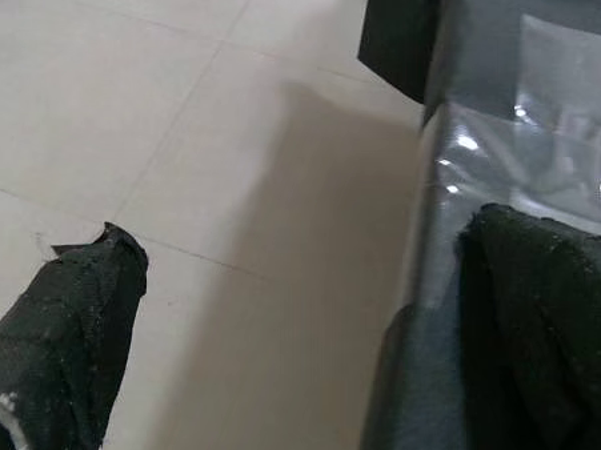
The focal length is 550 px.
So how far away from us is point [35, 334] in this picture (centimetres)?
6.5
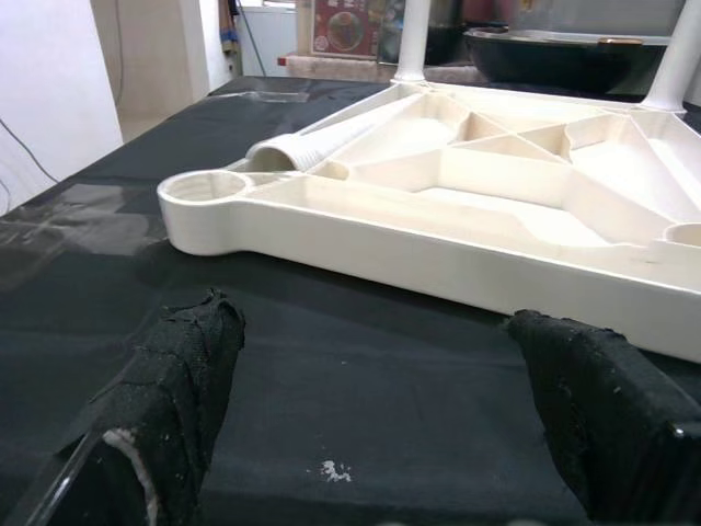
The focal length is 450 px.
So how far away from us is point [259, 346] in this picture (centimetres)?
20.1
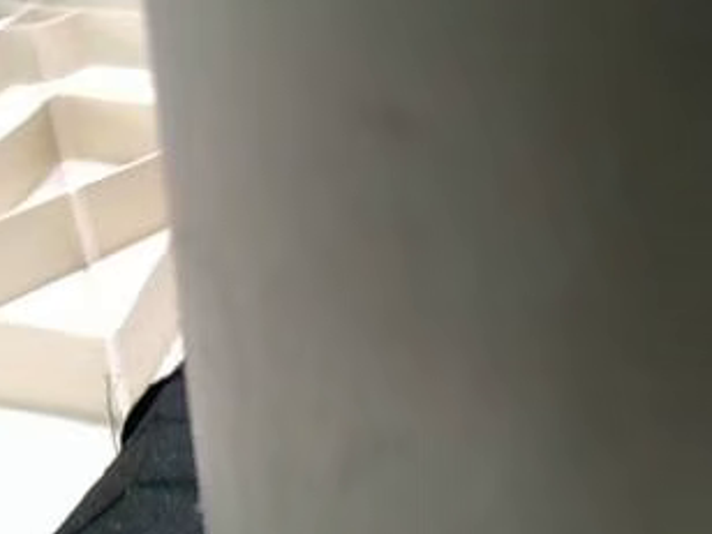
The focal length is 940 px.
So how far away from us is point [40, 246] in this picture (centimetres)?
29.2
